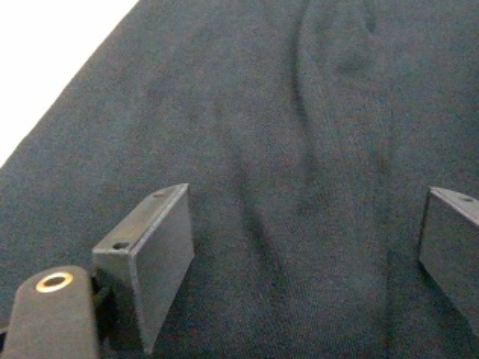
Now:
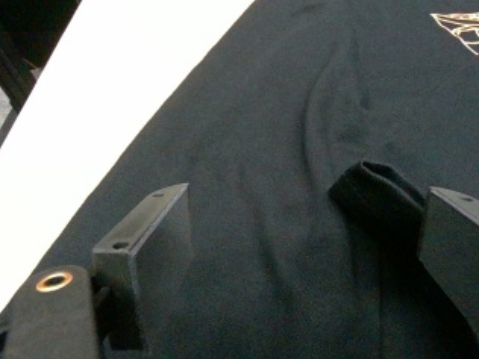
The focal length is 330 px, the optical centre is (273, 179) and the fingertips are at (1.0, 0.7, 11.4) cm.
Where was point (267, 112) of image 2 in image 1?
[250, 35]
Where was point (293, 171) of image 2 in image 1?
[283, 110]
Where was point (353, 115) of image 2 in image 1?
[357, 40]
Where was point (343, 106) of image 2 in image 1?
[344, 28]
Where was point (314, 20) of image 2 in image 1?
out of view
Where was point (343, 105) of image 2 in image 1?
[344, 26]
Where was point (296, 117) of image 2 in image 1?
[286, 41]
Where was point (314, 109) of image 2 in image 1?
[309, 31]
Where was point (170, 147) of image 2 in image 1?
[127, 79]
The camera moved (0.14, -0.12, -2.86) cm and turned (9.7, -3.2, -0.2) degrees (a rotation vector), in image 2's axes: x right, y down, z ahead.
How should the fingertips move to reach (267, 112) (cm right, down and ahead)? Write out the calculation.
Same point in image 1: (250, 35)
Lens distortion: small, but the shift is too small to rely on once the turn is undone
Depth ~ 18.7 cm
Right of the camera = (x - centre x) * depth / focal length = (267 - 273) * 18.7 / 330 = -0.3 cm
Down from the camera = (y - centre y) * depth / focal length = (112 - 179) * 18.7 / 330 = -3.8 cm
Offset = (right, down, depth) - fingertips = (-0.3, -3.8, 18.7) - (1.0, 0.7, 11.4) = (-1.3, -4.5, 7.3) cm
Between the fingers? no
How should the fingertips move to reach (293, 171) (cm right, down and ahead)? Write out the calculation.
Same point in image 1: (283, 110)
Lens distortion: small
Corrected for the turn = (283, 110) rotated by (-9.7, 3.2, 0.2) degrees = (301, 167)
Disparity in x = 301 - 293 = 8 px, too small to triangulate
Depth ~ 16.1 cm
Right of the camera = (x - centre x) * depth / focal length = (293 - 273) * 16.1 / 330 = 1.0 cm
Down from the camera = (y - centre y) * depth / focal length = (171 - 179) * 16.1 / 330 = -0.4 cm
Offset = (right, down, depth) - fingertips = (1.0, -0.4, 16.1) - (1.0, 0.7, 11.4) = (0.0, -1.1, 4.7) cm
Between the fingers? no
